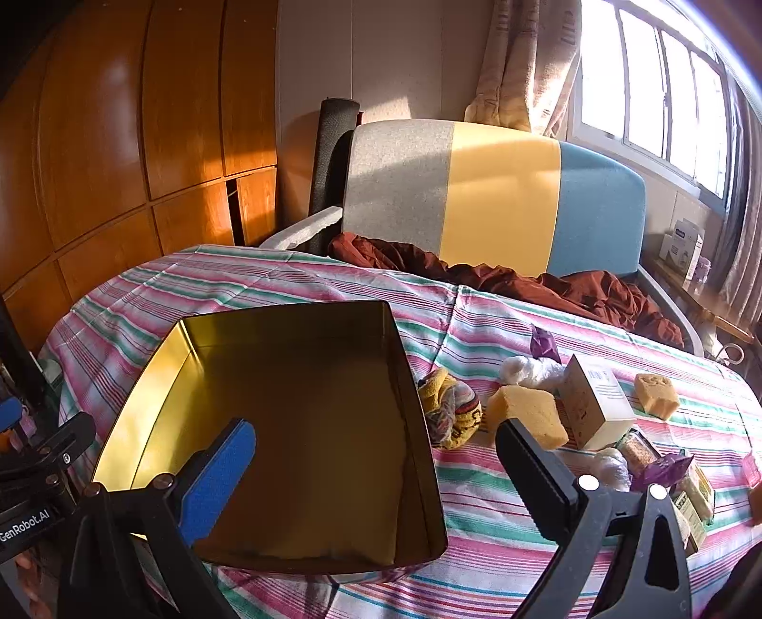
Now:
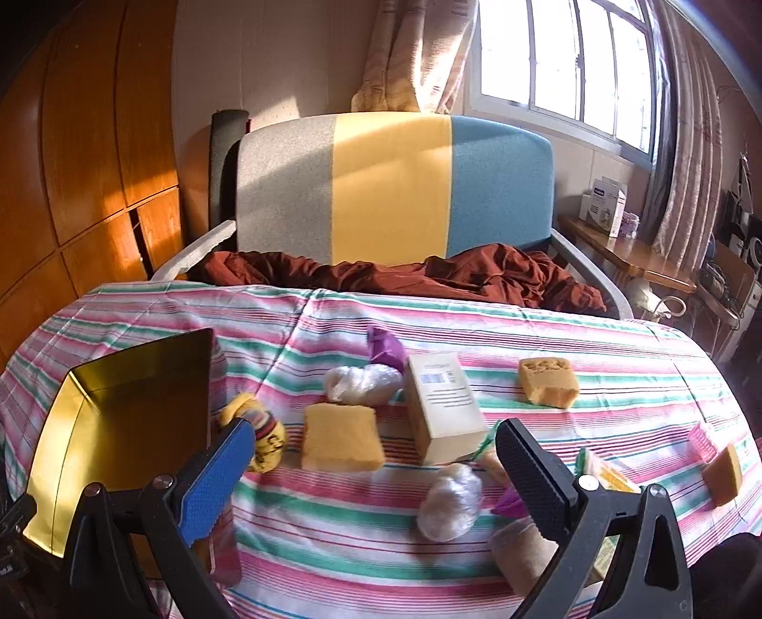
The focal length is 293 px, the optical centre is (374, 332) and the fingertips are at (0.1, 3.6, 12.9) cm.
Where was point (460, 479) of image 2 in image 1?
[617, 458]
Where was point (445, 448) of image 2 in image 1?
[608, 432]
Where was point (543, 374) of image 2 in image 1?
[655, 388]
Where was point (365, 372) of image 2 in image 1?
[542, 363]
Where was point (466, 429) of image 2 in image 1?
[626, 417]
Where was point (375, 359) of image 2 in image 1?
[544, 354]
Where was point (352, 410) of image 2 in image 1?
[540, 393]
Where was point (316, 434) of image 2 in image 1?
[517, 412]
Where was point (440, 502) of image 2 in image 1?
[606, 475]
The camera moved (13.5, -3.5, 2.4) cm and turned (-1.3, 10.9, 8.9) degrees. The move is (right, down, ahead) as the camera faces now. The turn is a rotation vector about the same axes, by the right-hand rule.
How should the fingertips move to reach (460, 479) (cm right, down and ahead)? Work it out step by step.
Same point in image 1: (617, 458)
Lens distortion: too large to triangulate
Estimated depth ≈ 20.0 cm
Right of the camera ≈ 6.6 cm
Down from the camera ≈ 11.4 cm
Offset = (right, down, depth) - fingertips = (6.6, 11.4, 20.0) - (0.1, 3.6, 12.9) = (6.5, 7.8, 7.1) cm
Between the fingers? no
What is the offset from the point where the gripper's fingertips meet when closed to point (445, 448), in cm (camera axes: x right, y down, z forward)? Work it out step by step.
Same point in image 1: (608, 432)
Lens distortion: too large to triangulate
Estimated depth ≈ 22.3 cm
Right of the camera ≈ 5.8 cm
Down from the camera ≈ 9.5 cm
Offset = (right, down, depth) - fingertips = (5.8, 9.5, 22.3) - (0.1, 3.6, 12.9) = (5.7, 5.9, 9.4) cm
Between the fingers? no
